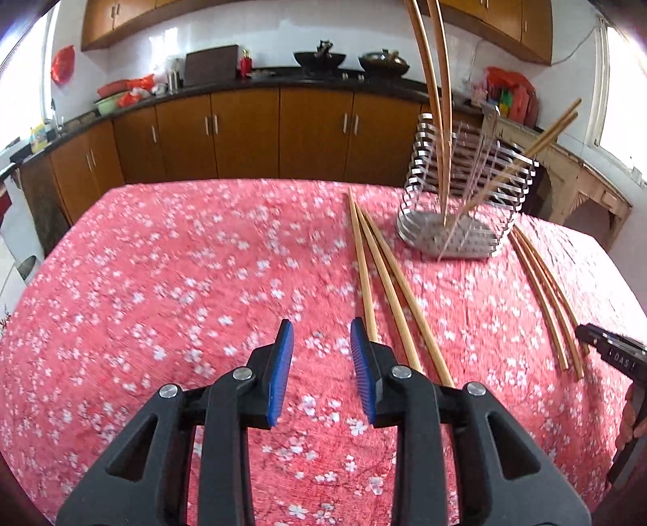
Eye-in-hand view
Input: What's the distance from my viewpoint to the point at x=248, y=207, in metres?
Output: Approx. 0.290 m
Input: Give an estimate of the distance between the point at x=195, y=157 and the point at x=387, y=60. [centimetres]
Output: Approx. 126.4 cm
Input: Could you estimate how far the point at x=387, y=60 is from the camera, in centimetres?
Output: Approx. 104.6 cm
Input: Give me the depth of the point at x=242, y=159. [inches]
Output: Approx. 50.7 in
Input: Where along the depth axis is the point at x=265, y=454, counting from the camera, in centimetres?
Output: Approx. 10.7 cm
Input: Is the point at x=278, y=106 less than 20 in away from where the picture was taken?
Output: No
